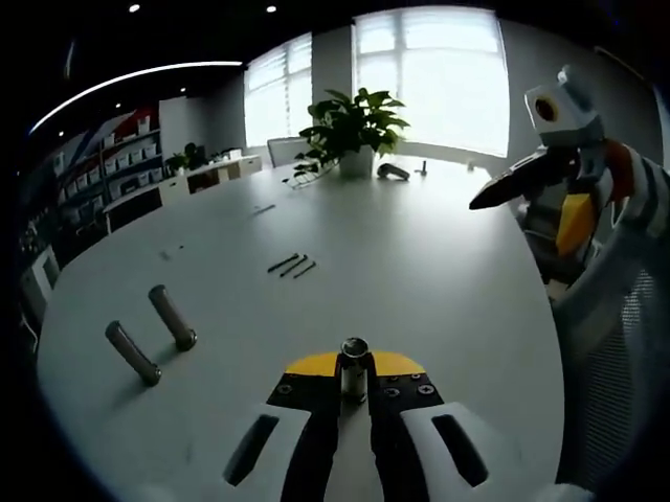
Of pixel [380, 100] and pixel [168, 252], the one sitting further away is pixel [380, 100].
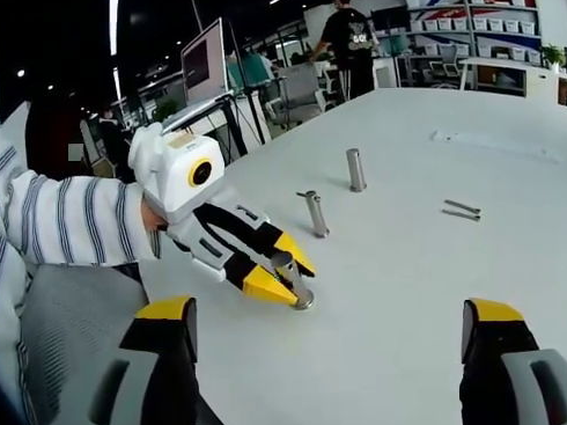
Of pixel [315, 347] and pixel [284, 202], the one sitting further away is pixel [284, 202].
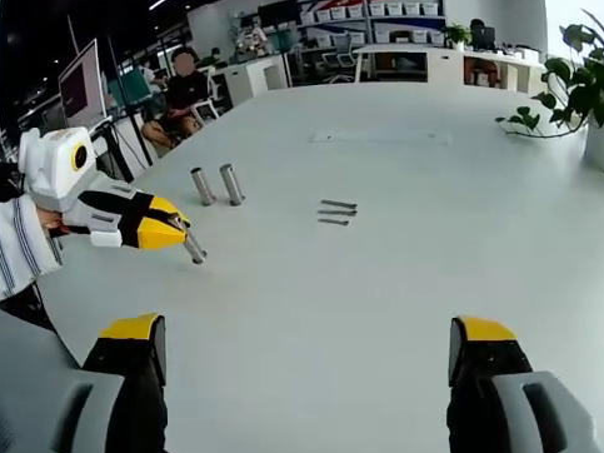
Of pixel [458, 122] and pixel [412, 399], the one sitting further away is pixel [458, 122].
